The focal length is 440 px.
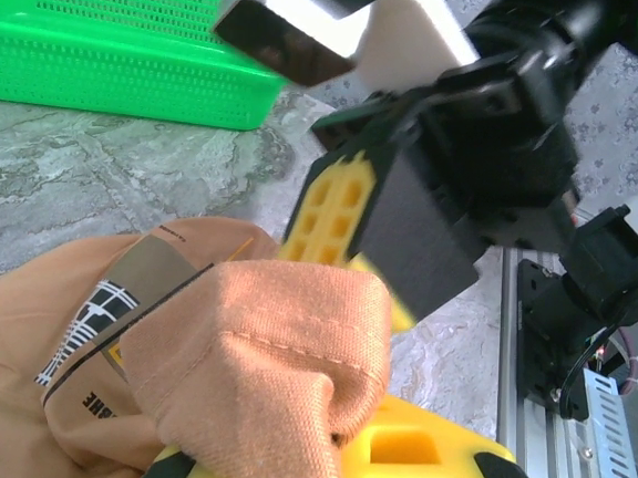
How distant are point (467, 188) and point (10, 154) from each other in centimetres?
42.6

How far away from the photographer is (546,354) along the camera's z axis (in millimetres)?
430

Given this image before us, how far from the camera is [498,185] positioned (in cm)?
14.5

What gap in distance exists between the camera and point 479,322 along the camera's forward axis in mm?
446

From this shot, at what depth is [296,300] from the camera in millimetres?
71

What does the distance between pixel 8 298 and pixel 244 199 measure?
23.0 centimetres

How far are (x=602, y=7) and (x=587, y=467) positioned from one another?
36.8cm

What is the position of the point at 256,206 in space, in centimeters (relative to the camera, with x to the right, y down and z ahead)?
(-6.6, -3.4, 46.2)

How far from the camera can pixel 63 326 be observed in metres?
0.290

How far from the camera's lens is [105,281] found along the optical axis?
288 millimetres

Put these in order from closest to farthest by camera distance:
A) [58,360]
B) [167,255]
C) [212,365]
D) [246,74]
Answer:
[212,365] → [58,360] → [167,255] → [246,74]

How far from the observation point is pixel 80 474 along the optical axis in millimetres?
231

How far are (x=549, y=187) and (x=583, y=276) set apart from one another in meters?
0.303

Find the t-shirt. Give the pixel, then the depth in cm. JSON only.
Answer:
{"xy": [269, 344], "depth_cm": 6.3}

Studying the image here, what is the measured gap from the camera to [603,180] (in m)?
0.657

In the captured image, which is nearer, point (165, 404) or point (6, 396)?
point (165, 404)

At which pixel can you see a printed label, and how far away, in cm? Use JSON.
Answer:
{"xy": [102, 311], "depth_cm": 26.8}

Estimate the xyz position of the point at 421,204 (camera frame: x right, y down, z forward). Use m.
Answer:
(0.032, -0.011, 0.137)

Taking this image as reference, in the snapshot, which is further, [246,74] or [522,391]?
[246,74]
